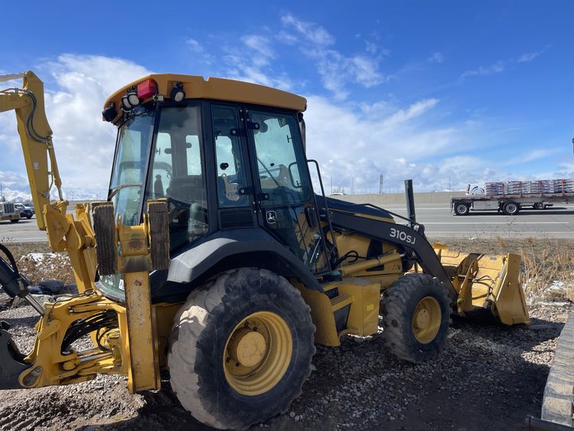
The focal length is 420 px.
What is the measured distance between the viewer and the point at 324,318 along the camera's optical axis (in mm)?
3764

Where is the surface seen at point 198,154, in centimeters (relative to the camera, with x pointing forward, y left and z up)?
(335, 70, 48)

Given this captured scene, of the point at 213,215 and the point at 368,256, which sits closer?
the point at 213,215

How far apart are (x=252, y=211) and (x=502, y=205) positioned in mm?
25669

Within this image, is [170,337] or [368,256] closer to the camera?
[170,337]

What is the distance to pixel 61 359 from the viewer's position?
299 centimetres

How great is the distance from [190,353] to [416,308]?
9.00 feet

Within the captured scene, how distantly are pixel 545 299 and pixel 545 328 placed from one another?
1.61 m

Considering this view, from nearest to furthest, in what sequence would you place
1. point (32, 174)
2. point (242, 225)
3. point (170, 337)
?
point (170, 337)
point (242, 225)
point (32, 174)

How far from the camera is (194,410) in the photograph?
284 centimetres

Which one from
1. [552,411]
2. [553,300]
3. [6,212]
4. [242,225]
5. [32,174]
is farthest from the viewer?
[6,212]

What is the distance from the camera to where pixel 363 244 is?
4.88 metres

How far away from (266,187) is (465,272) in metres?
3.69

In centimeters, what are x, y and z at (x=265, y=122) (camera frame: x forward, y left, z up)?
(377, 19, 83)

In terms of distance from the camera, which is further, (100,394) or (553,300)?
(553,300)

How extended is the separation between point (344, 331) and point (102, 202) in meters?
2.46

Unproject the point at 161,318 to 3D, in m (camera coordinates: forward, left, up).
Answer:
(3.27, 0.97, -0.80)

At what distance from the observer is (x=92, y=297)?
340cm

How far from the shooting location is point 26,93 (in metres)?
4.18

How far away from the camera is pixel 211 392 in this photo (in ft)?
9.33

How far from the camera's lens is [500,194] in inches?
1006

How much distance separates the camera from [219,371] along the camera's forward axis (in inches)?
114

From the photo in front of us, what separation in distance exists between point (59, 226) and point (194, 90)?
1.60 meters
